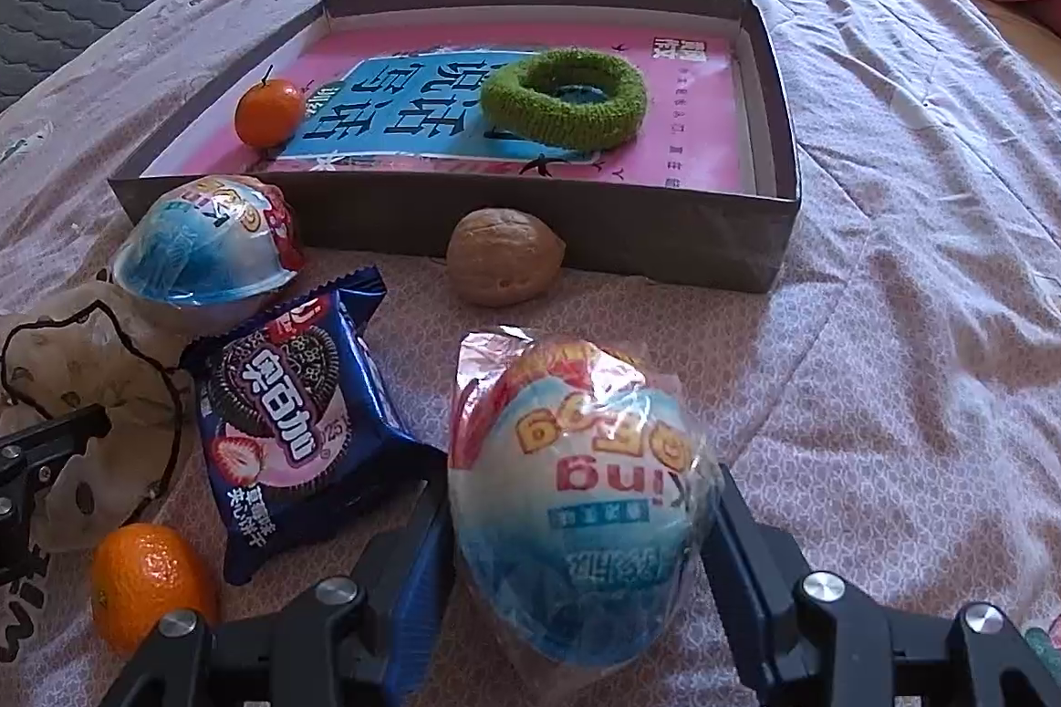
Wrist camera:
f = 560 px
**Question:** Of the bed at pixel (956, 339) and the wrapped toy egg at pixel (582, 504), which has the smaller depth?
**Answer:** wrapped toy egg

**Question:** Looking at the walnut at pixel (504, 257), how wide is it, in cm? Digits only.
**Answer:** 3.5

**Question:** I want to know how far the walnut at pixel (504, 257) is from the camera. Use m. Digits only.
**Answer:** 0.157

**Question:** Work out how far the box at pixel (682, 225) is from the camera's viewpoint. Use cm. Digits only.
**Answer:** 16.7

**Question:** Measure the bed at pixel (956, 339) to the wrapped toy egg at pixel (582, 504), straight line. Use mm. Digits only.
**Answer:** 148

